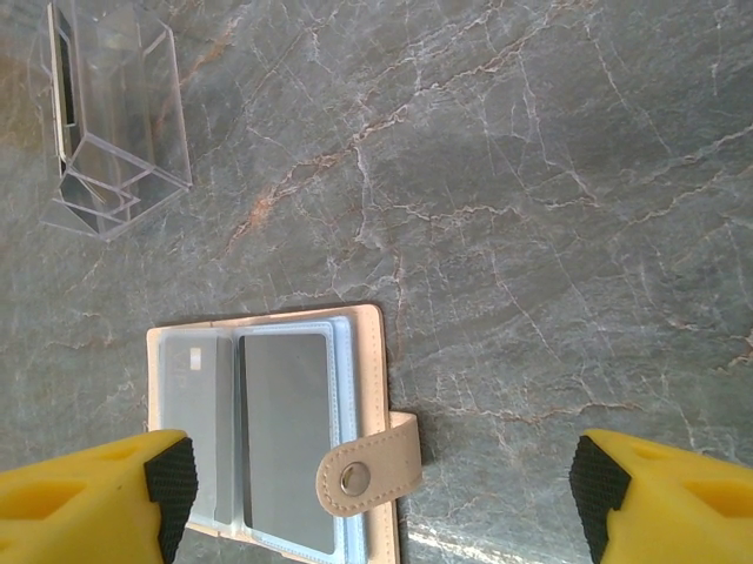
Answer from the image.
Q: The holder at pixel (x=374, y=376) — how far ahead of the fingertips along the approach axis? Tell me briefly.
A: 7 cm in the pointing direction.
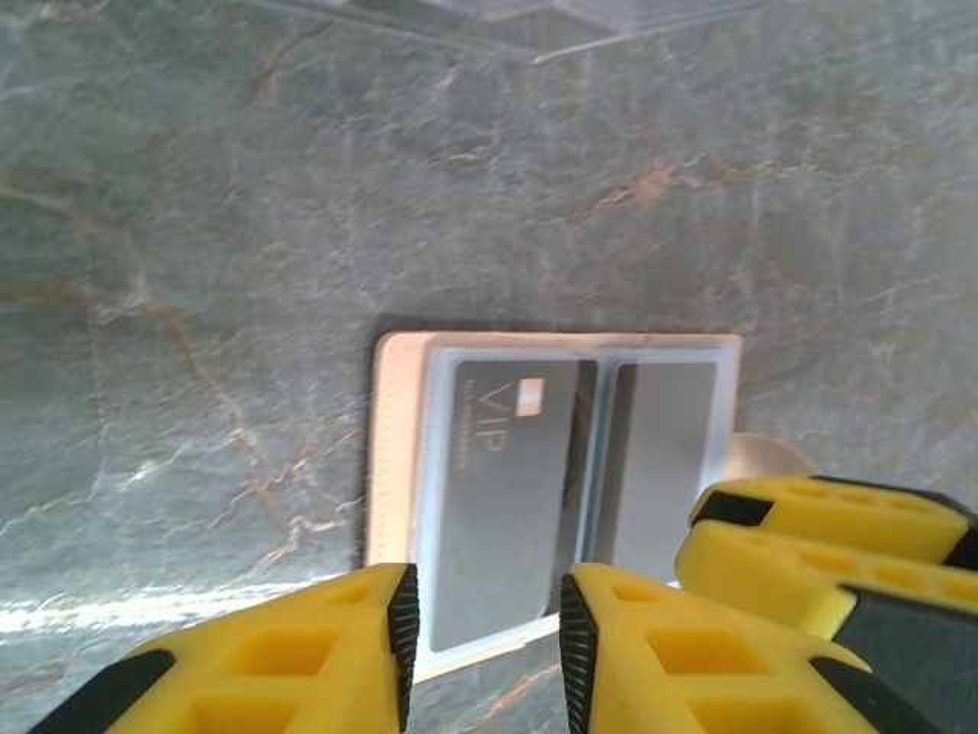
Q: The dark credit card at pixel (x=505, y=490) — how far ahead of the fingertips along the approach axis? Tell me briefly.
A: 7 cm in the pointing direction.
